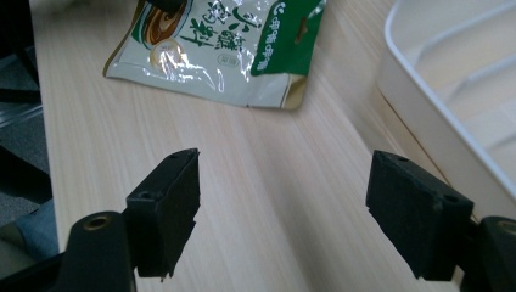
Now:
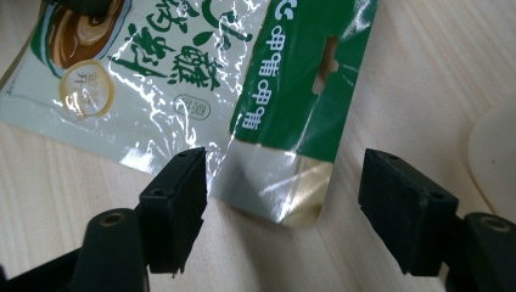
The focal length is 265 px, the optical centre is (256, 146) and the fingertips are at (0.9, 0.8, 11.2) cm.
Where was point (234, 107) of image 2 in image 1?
[253, 60]
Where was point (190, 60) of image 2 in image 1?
[227, 37]
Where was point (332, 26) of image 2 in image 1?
[304, 12]
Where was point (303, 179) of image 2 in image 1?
[291, 85]
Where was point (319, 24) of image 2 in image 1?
[297, 12]
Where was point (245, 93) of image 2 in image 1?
[258, 52]
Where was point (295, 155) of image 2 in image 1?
[286, 74]
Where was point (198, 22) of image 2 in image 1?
[231, 19]
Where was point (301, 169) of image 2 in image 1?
[290, 81]
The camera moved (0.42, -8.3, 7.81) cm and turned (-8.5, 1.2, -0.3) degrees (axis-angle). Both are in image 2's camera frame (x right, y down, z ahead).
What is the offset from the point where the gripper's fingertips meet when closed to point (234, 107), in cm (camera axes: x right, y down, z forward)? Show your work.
Match in image 1: (253, 60)
Lens distortion: small
Without the rotation = (253, 60) rotated by (8.5, -1.2, 0.3) degrees = (248, 14)
Shift in y = 14 - 107 = -93 px
Pixels from centre = 14 - 146 = -132 px
Depth = (focal length · move down - pixels from centre · move ahead) / shift = (265 · (-8.3) - (-132) · 7.81) / (-93) = (-2199.5 - (-1030.92)) / (-93) = -1168.58 / (-93) = 12.6 cm
Right of the camera = (x - centre x) · depth / focal length = (234 - 256) · 12.6 / 265 = -1.0 cm
Down from the camera = (y - centre y) · depth / focal length = (107 - 146) · 12.6 / 265 = -1.9 cm
Offset = (right, down, depth) - fingertips = (-1.0, -1.9, 12.6) - (0.9, 0.8, 11.2) = (-1.9, -2.7, 1.4) cm
Would the fingertips close on that exact spot? no
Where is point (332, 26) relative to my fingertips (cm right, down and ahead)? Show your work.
Match in image 1: (304, 12)
Lens distortion: small
Without the rotation = (304, 12) rotated by (8.5, -1.2, 0.3) degrees = (303, -41)
Shift in y = -41 - 26 = -67 px
Pixels from centre = -41 - 146 = -187 px
Depth = (focal length · move down - pixels from centre · move ahead) / shift = (265 · (-8.3) - (-187) · 7.81) / (-67) = (-2199.5 - (-1460.47)) / (-67) = -739.03 / (-67) = 11.0 cm
Right of the camera = (x - centre x) · depth / focal length = (332 - 256) · 11.0 / 265 = 3.2 cm
Down from the camera = (y - centre y) · depth / focal length = (26 - 146) · 11.0 / 265 = -5.0 cm
Offset = (right, down, depth) - fingertips = (3.2, -5.0, 11.0) - (0.9, 0.8, 11.2) = (2.3, -5.8, -0.2) cm
Would the fingertips close on that exact spot? no
